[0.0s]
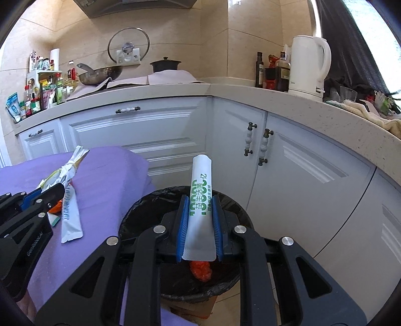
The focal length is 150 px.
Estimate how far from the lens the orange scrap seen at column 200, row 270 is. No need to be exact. That's 0.28 m.
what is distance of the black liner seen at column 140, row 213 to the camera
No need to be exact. Somewhere near 0.33 m.
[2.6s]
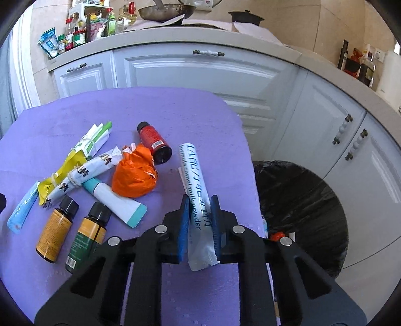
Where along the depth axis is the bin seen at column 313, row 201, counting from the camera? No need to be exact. I'd say 0.27 m.
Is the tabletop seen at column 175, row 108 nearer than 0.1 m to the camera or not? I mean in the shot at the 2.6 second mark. no
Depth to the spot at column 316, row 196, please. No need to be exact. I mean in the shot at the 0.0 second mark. Somewhere near 0.28 m.
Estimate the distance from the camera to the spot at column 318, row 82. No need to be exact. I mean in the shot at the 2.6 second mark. Close to 0.41 m.
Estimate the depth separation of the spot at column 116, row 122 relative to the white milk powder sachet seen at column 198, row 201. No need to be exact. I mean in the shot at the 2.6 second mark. That's about 0.11 m.
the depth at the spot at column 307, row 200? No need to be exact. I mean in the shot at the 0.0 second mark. About 0.31 m.
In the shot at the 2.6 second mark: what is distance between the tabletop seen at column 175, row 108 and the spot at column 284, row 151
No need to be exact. 0.63 m
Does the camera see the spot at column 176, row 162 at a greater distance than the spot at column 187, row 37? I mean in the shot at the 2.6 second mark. no
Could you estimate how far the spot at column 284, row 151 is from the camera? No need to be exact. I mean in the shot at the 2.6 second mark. About 0.69 m.
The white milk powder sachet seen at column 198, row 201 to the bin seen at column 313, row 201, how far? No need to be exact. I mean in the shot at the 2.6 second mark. It comes to 0.30 m.
